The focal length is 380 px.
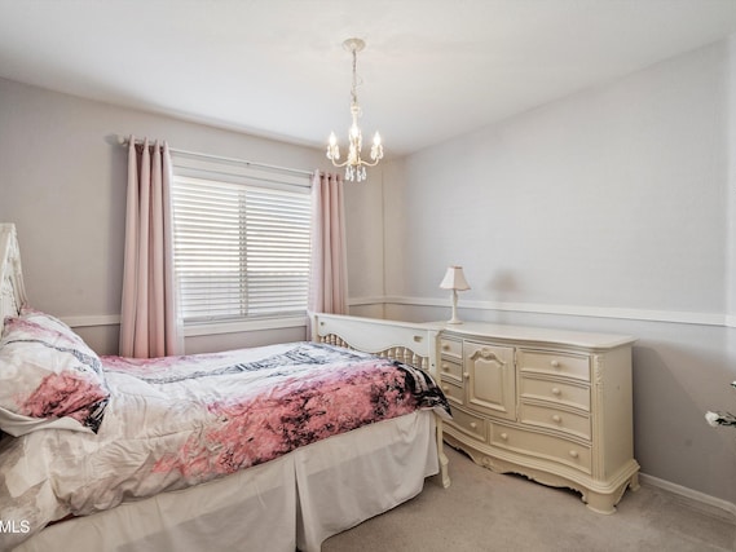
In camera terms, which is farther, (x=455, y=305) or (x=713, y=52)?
(x=455, y=305)

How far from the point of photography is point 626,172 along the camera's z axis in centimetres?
250

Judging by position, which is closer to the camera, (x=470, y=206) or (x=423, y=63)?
(x=423, y=63)

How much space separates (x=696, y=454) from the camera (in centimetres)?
224

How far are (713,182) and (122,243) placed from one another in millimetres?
3715

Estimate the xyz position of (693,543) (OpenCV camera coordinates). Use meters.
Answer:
(1.53, 1.26, 1.86)

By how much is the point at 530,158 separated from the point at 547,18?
117 cm

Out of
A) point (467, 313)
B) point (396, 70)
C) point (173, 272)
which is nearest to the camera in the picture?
point (396, 70)

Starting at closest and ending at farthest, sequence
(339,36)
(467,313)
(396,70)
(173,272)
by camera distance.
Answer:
(339,36), (396,70), (173,272), (467,313)

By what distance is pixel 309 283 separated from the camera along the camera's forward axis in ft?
11.6

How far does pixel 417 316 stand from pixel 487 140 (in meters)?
1.76

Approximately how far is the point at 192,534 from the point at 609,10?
2968 mm

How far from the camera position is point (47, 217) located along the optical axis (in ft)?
7.86

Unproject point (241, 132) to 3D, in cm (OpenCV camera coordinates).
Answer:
(-109, -122, 319)

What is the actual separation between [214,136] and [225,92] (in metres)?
0.63

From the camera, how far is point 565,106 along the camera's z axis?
2.77 meters

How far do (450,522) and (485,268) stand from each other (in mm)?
1948

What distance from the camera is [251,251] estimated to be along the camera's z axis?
3289 mm

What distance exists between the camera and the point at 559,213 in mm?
2821

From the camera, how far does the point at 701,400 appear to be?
2216mm

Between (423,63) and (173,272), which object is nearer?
(423,63)

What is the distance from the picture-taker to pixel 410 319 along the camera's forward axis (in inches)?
156

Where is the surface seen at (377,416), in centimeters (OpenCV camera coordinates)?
(4, 75, 202)
